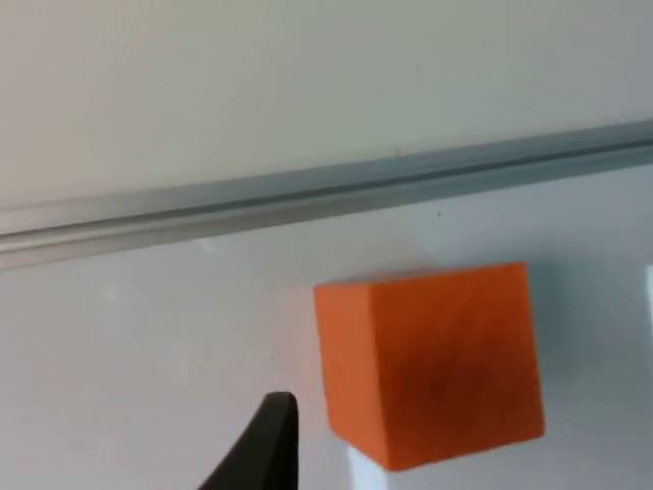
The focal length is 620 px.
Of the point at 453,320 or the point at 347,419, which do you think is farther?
the point at 347,419

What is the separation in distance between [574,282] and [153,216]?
0.165 meters

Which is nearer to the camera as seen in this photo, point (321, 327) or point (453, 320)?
point (453, 320)

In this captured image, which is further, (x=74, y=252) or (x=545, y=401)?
(x=545, y=401)

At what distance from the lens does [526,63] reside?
0.254 meters

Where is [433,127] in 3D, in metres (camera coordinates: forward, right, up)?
(0.240, 0.039, 0.049)

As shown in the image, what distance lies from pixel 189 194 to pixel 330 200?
0.160 feet

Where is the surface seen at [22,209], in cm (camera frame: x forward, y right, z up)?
(19.3, -9.4, 1.4)

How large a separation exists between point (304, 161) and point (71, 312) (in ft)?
0.300

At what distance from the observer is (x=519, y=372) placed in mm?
179

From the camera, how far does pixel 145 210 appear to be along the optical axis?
202mm

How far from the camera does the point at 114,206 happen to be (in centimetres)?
20.0

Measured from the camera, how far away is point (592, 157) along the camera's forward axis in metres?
0.257

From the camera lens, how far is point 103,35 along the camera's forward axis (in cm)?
20.4

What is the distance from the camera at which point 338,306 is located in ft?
0.628

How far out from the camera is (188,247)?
20.6cm

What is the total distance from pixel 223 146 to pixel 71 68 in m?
0.052

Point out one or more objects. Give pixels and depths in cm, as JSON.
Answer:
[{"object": "orange cube", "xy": [430, 361], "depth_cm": 17.1}]
